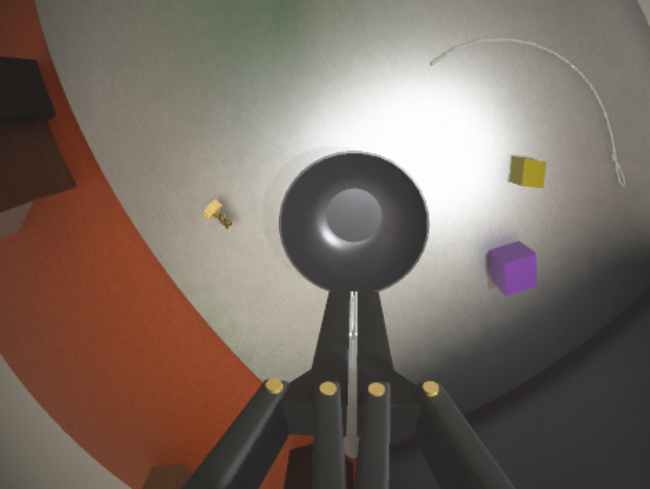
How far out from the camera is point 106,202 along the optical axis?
1422 millimetres

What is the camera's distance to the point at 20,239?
159.4 cm

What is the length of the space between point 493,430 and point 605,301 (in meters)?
0.339

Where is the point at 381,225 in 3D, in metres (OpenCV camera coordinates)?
(0.075, -0.025, 0.416)

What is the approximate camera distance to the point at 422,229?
36.5cm

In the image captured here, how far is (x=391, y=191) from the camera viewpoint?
38.9 cm

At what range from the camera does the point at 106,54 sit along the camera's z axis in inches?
14.20

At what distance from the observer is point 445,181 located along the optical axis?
39.2cm

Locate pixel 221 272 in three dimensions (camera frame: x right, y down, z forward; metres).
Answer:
(-0.158, 0.044, 0.465)

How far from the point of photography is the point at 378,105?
0.367 meters

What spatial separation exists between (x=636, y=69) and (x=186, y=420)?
2.798m

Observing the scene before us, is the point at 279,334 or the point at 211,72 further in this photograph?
the point at 279,334

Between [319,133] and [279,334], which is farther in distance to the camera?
[279,334]

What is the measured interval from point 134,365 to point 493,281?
7.346ft

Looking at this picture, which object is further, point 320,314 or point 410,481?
point 410,481

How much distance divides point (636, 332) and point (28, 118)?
2.510 meters

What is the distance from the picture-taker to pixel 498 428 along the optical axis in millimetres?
487
